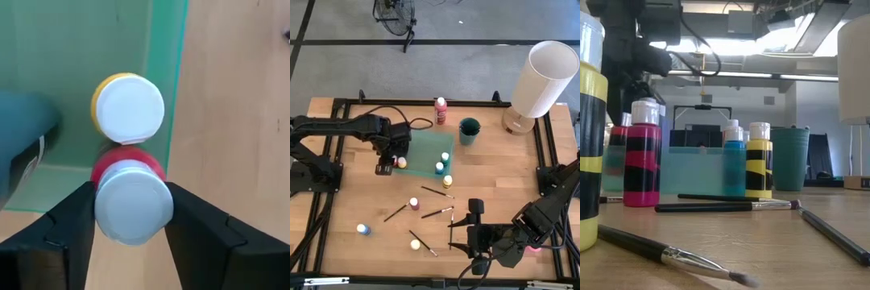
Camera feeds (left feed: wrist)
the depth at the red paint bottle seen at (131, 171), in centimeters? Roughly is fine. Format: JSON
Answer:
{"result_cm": 9}
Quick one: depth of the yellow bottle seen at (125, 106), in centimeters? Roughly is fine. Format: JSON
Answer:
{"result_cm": 10}
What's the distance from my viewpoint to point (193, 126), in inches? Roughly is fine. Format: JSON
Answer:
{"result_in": 8}
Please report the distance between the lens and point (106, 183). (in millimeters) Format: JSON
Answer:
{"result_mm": 85}
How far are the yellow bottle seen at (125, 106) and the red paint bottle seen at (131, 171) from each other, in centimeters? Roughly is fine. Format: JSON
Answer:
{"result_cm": 3}
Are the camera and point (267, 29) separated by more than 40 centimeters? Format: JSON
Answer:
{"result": false}
